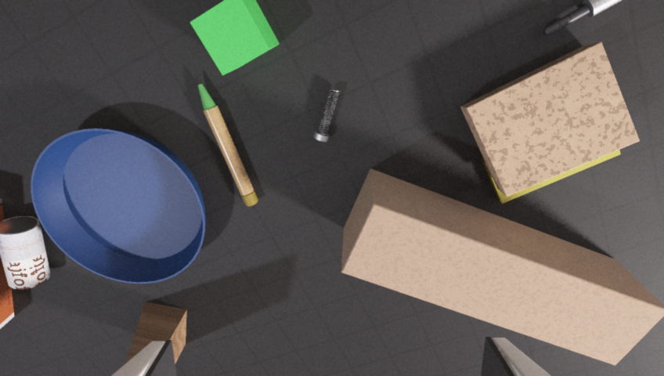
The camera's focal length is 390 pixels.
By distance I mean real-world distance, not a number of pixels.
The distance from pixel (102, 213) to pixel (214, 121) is 15 centimeters.
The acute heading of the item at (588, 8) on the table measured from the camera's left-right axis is 31 degrees.
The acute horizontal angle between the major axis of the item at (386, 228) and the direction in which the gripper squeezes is 20 degrees.
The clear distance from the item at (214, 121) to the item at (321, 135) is 7 centimeters.
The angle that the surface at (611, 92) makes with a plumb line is 78 degrees.
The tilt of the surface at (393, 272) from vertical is 90 degrees.
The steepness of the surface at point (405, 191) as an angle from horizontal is 90 degrees.
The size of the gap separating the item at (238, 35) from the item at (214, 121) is 3 centimeters.
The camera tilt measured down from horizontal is 65 degrees.
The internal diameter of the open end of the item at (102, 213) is 14 centimeters.
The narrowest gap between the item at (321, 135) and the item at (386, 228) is 4 centimeters.
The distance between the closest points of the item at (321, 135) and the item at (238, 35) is 5 centimeters.
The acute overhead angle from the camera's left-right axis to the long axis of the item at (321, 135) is 73 degrees.
